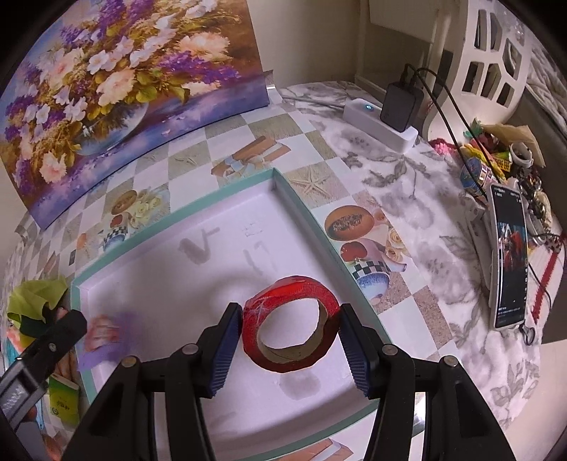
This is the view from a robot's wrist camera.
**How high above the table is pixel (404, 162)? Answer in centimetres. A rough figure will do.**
0 centimetres

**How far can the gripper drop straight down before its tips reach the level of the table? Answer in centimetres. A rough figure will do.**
5 centimetres

